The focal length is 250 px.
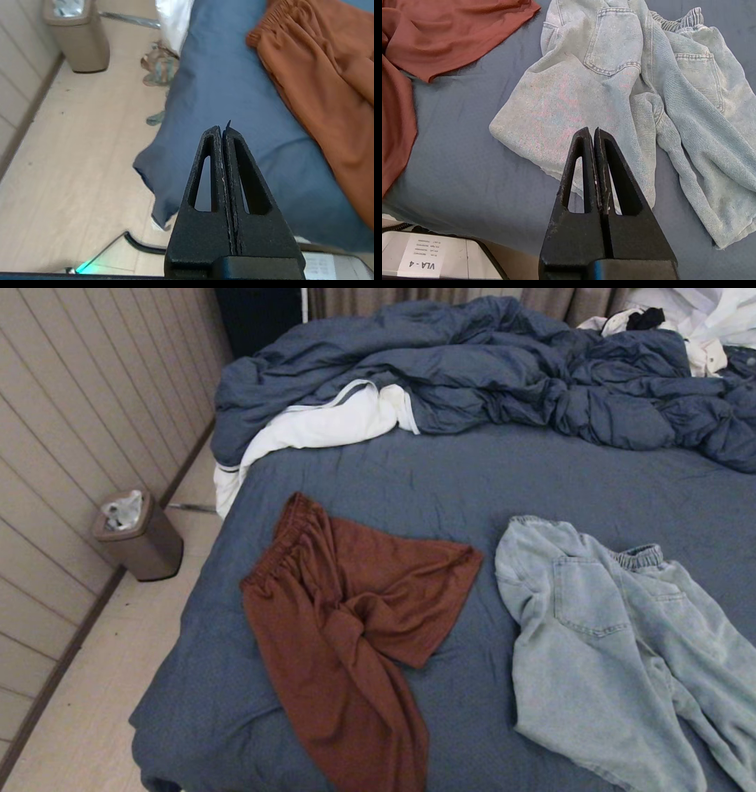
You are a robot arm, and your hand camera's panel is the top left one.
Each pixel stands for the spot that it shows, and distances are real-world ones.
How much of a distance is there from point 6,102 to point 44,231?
0.45m

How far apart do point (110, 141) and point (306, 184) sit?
827 mm

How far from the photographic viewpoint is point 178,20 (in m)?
1.03

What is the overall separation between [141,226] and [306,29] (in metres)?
0.79

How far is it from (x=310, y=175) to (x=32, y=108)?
981 mm

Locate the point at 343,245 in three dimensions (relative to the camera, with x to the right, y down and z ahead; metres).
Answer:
(0.315, 0.212, 0.490)

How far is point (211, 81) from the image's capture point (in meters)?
0.48

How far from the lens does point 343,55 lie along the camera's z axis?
1.511ft

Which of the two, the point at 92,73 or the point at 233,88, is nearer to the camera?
the point at 233,88

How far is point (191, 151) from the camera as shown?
1.435 ft

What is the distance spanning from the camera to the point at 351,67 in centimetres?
44.1

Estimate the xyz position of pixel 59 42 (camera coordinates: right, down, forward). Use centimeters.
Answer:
(-51.1, -39.3, 103.8)

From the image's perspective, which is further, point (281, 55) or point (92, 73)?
point (92, 73)

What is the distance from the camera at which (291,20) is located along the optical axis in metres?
0.49

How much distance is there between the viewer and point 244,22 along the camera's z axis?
0.54m

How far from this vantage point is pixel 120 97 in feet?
3.79

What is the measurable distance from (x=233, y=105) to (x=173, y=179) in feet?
0.57

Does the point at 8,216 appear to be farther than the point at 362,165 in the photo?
Yes

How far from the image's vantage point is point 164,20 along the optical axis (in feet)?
3.46

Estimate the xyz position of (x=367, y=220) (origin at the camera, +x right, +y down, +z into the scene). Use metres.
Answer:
(0.317, 0.141, 0.424)

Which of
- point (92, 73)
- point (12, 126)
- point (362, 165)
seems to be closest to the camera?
point (362, 165)

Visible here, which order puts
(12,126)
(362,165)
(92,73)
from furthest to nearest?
(92,73) → (12,126) → (362,165)

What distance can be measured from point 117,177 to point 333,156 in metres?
0.79
